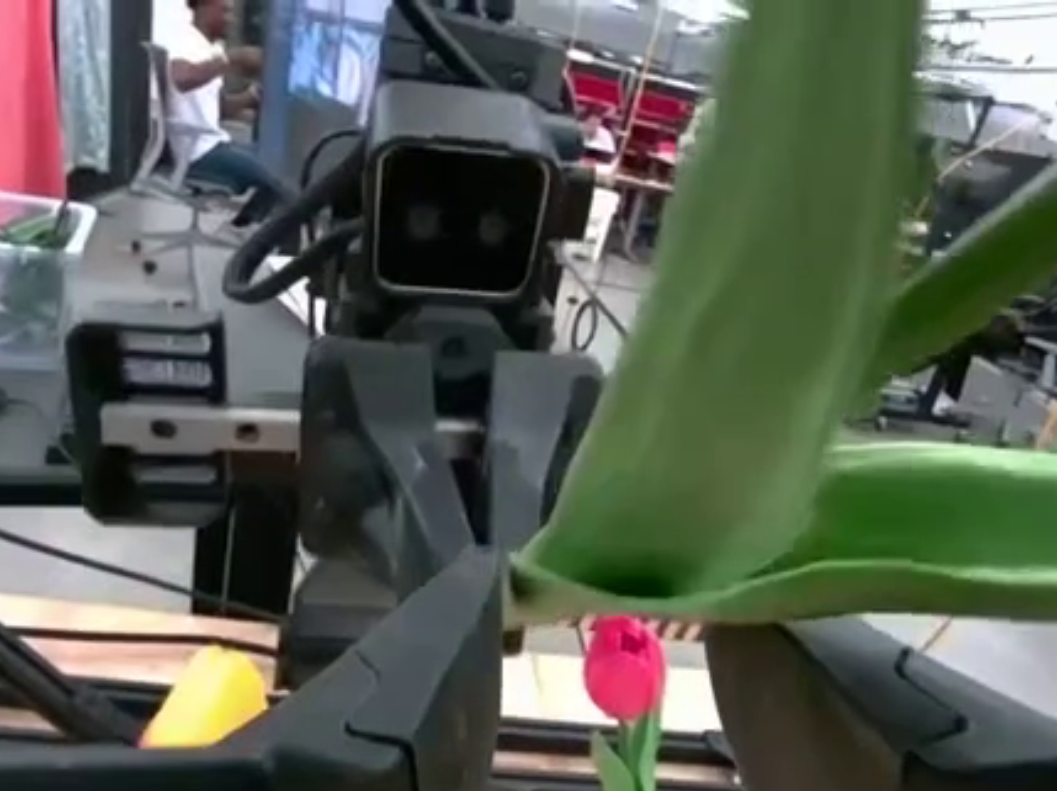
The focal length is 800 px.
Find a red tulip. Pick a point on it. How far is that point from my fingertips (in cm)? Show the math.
Where the fingertips would meet: at (607, 582), depth ≈ 10.9 cm
Red tulip: at (624, 656), depth ≈ 29.9 cm
Forward = object depth − fingertip depth = 29.9 − 10.9 = 19.0 cm
Right of the fingertips ≈ 2.5 cm
Down from the fingertips ≈ 6.0 cm
Total distance = √(forward² + right² + down²) = √(19.0² + 2.5² + 6.0²) = 20.1 cm
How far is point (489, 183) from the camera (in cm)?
21.5
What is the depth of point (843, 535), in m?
0.087
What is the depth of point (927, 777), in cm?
5.5
